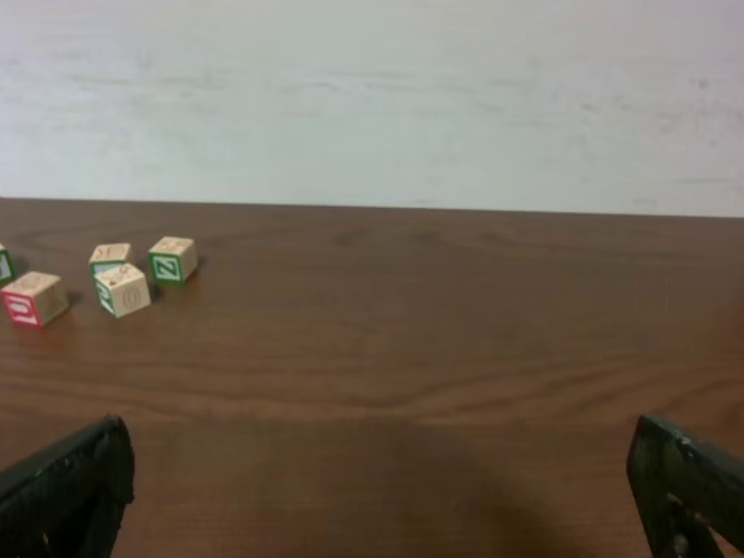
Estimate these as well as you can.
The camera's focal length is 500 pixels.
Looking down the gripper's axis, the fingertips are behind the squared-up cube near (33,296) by 10.3 inches.
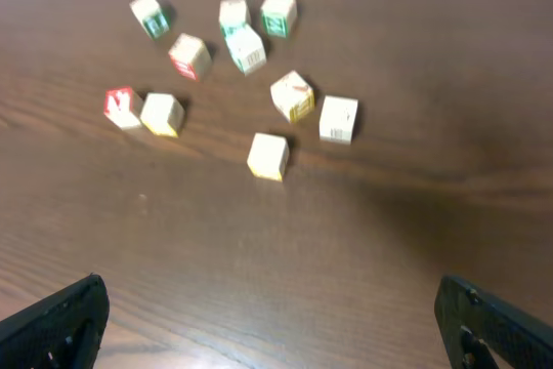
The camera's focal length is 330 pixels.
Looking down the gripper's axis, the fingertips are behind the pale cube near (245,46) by 11.9 inches.
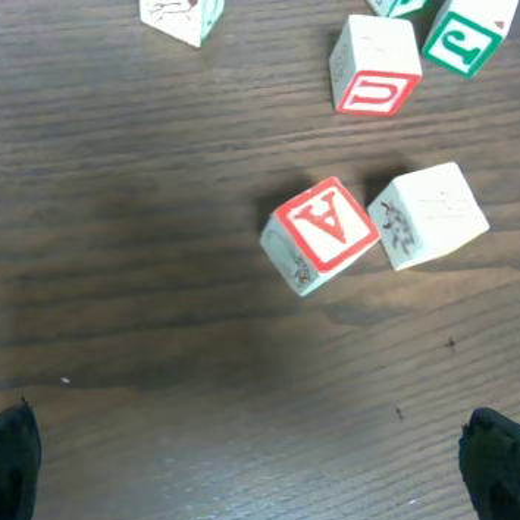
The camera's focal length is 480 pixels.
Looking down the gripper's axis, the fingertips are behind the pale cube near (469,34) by 7.2 inches.
